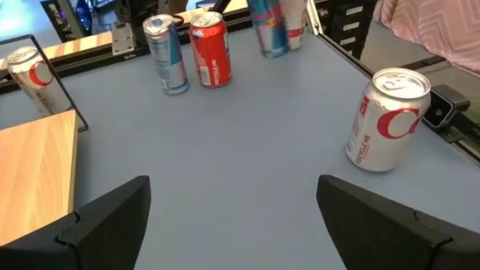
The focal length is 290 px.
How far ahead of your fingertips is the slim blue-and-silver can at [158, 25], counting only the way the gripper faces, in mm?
399 mm
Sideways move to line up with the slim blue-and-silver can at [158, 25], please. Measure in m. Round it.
Left: 0.09 m
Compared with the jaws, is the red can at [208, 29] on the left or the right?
Left
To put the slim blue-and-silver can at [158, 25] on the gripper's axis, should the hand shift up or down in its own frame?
Up
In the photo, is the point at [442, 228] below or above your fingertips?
Below
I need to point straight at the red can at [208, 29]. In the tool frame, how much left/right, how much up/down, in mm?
Left: 11 mm, up: 65 mm
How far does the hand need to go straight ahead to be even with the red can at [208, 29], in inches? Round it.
16 in
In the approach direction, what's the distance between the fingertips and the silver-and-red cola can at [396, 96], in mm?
190 mm
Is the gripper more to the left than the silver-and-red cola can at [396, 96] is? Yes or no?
Yes
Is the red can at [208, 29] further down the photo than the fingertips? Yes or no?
No
